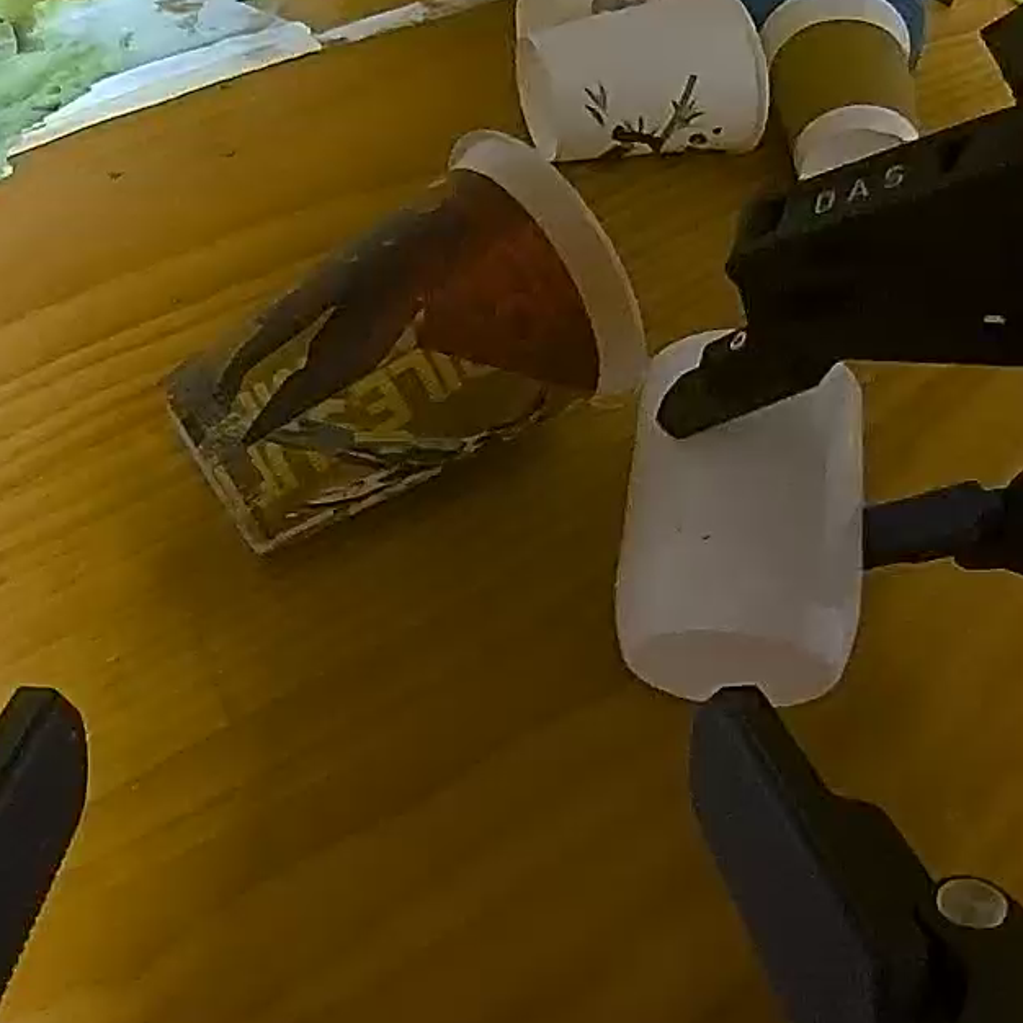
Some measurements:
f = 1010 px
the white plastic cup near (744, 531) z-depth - 22.6 centimeters
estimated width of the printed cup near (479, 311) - 6.2 centimeters
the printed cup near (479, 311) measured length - 11.4 centimeters
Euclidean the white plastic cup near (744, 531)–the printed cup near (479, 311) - 8.3 centimeters
